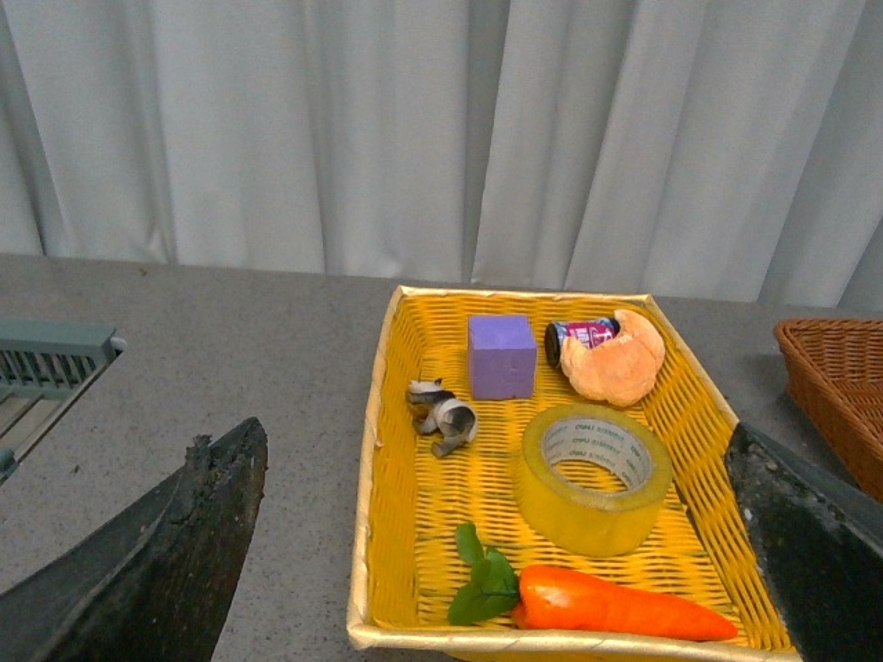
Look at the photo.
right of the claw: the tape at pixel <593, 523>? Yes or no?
Yes.

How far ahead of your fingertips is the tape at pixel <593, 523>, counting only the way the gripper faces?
Something like 18 cm.

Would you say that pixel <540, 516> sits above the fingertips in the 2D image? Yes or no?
No.

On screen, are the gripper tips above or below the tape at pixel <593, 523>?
In the picture, the gripper tips are above the tape at pixel <593, 523>.

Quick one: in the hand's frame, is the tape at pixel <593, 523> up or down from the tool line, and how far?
Go 22 cm down.

